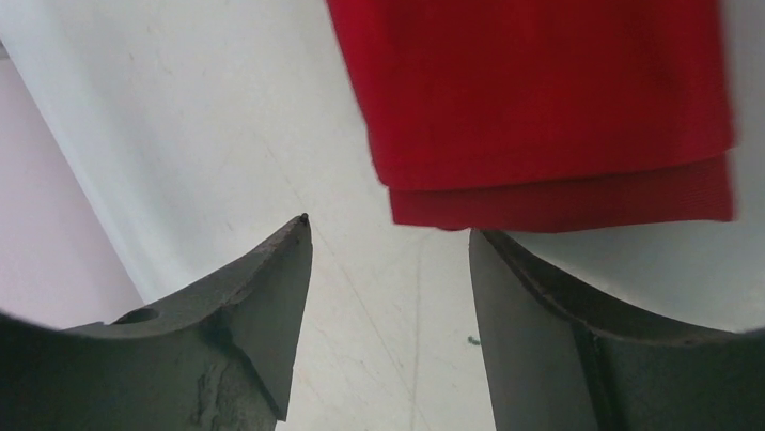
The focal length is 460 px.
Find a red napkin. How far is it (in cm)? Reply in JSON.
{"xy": [528, 27], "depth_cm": 10.0}
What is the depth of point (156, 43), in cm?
27.7
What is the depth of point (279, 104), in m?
0.208
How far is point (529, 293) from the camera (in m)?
0.088
